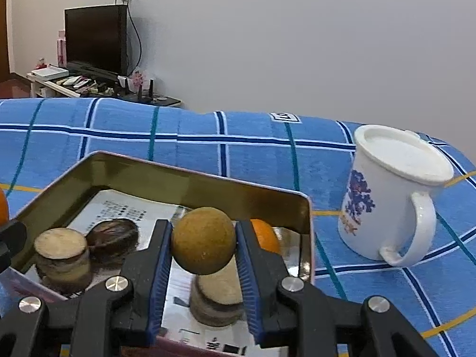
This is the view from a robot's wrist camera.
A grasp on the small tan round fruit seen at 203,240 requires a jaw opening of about 2.5cm.
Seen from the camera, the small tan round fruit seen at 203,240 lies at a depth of 10.5cm.
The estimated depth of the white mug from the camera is 19.1cm.
